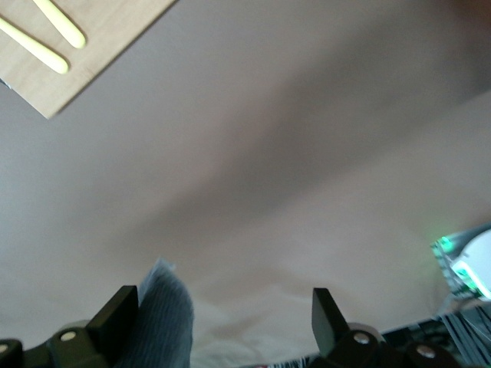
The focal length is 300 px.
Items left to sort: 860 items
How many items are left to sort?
860 items

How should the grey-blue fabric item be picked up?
Pinch a fold of it gently between the jaws and lift slowly so it doesn't slip.

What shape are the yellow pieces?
They are long and thin with rounded ends.

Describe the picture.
Black gripper jaws reach over a pale, slightly wrinkled surface, with a grey-blue fabric item by the left jaw, a wooden board holding two yellow pieces at the top left, and a white object with green lights at the right.

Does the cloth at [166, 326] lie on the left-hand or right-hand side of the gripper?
Left.

